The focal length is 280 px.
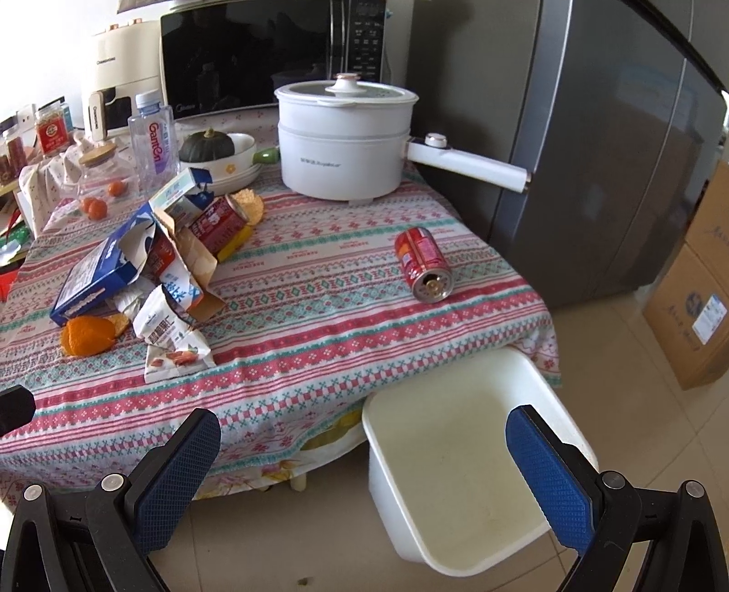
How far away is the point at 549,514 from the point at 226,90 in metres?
0.738

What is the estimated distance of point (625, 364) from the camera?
2.190 feet

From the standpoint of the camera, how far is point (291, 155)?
18.95 inches

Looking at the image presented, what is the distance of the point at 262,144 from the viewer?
64.5 centimetres

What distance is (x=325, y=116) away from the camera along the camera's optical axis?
1.343 ft

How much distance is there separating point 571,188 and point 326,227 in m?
0.464

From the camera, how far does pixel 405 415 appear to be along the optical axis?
1.361 ft

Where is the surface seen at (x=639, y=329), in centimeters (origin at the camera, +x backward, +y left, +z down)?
(-76.9, -86.4, 7.6)

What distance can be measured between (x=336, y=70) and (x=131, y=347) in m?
0.615

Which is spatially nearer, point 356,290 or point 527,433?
point 527,433

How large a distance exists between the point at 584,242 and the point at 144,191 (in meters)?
0.850

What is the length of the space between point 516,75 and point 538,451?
23.79 inches

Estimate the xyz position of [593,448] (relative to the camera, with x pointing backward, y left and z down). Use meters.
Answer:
(-0.514, -0.472, 0.296)

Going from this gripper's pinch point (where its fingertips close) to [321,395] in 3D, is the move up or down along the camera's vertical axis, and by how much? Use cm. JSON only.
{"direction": "down", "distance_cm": 4.2}

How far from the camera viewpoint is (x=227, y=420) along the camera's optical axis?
0.254 metres

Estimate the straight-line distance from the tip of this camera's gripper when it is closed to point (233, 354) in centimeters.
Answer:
21.3

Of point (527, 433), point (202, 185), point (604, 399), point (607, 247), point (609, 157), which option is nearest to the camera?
point (527, 433)

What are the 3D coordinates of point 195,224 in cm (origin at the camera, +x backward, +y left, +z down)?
(-35.9, 20.9, -9.9)

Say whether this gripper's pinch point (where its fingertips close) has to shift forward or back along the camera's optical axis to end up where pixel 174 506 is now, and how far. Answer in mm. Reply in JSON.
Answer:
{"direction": "back", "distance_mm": 63}

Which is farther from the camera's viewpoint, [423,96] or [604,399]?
[423,96]

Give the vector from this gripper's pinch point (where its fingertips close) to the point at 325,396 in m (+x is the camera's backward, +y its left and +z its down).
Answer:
(-0.150, 0.036, 0.044)

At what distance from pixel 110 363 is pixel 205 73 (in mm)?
554

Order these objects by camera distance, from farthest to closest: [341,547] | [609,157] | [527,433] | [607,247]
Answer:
1. [607,247]
2. [609,157]
3. [341,547]
4. [527,433]

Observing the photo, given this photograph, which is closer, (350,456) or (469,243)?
(469,243)

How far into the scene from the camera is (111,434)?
0.726 feet

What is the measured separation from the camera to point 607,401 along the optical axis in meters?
0.591

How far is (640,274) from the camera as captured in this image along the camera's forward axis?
84.6cm
